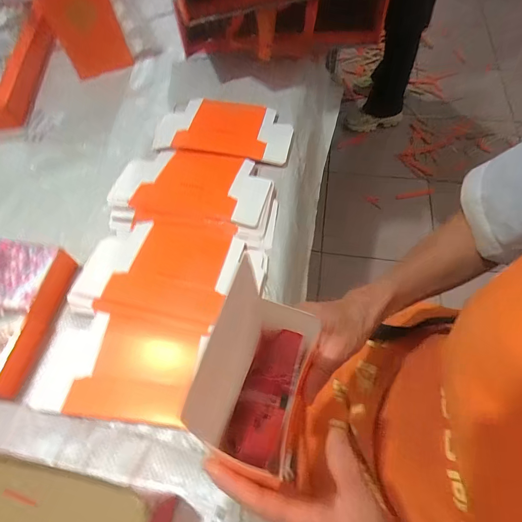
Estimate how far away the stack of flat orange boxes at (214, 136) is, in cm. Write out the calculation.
Edges: (159, 122), (292, 139)
Actual size: about 24.8 cm
Size in pixels = sqrt((292 - 159)^2 + (139 - 122)^2) = 134 px
Focal length: about 350 px
Distance = focal length * actual size / size in pixels = 350 * 24.8 / 134 = 64.8 cm
